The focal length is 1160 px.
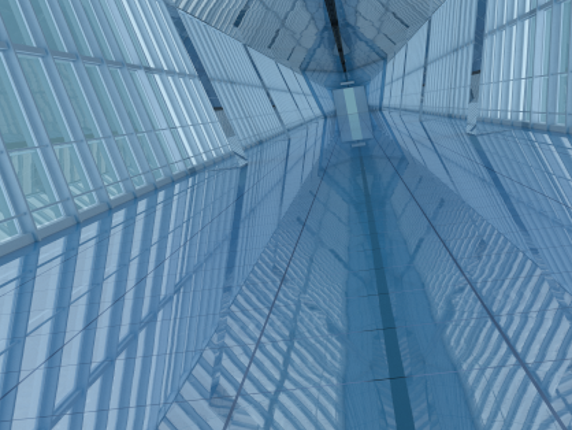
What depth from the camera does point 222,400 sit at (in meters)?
4.72

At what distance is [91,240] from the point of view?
12332 mm

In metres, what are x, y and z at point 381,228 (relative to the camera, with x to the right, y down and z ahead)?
(0.72, 0.07, 9.85)

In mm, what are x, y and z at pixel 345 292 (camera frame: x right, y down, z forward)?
(302, 366, 6859)

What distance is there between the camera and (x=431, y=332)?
18.0 feet

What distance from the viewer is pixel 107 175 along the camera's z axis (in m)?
30.5

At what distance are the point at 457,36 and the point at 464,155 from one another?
2677 cm

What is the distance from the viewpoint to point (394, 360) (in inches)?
198

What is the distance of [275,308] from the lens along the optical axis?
6618 millimetres

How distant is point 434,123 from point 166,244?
27538 mm

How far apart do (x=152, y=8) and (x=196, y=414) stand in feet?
70.4

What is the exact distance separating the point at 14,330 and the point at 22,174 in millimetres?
20900

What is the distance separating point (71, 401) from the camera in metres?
5.02

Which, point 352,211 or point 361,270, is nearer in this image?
point 361,270

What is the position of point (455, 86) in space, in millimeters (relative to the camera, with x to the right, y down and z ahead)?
(6147, -4448, 44419)

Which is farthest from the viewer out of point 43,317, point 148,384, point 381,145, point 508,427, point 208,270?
point 381,145

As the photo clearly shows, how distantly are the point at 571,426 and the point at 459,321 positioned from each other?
5.87 feet

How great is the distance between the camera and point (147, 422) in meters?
4.54

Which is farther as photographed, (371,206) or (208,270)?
(371,206)

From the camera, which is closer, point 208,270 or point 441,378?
point 441,378

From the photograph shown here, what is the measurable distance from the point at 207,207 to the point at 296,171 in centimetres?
564

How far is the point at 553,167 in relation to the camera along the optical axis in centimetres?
1361

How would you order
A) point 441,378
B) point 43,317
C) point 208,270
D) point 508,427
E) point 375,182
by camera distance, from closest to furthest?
point 508,427 < point 441,378 < point 43,317 < point 208,270 < point 375,182
